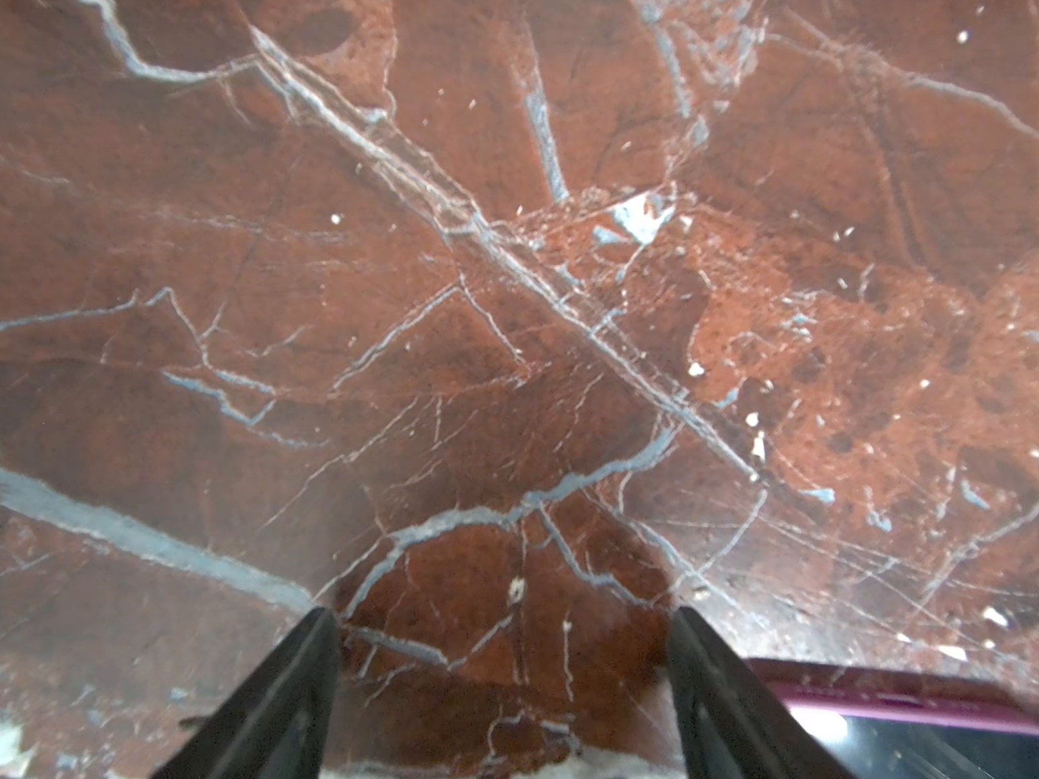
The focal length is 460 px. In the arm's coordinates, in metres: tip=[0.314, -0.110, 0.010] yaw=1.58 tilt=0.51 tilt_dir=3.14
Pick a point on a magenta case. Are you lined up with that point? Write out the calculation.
Magenta case: at (911, 738)
Where the gripper would land: (505, 626)
Offset right in the picture ≈ 0.082 m
Offset up in the picture ≈ -0.018 m
Picture right, in the arm's axes = (cos(yaw), sin(yaw)) = (cos(1.58), sin(1.58)) = (-0.009, 1.000)
Picture up, in the arm's axes = (-sin(yaw), cos(yaw)) = (-1.000, -0.009)
Move = offset right · picture right + offset up · picture up = 0.082 · (-0.009, 1.000) + (-0.018) · (-1.000, -0.009) = (0.017, 0.082) m
Goal = tip + move = (0.314, -0.110) + (0.017, 0.082) = (0.331, -0.028) m
Distance to move = √(0.017² + 0.082²) = 0.084 m
Lined up (within 0.02 m)? 0.084 ≥ 0.02, so no
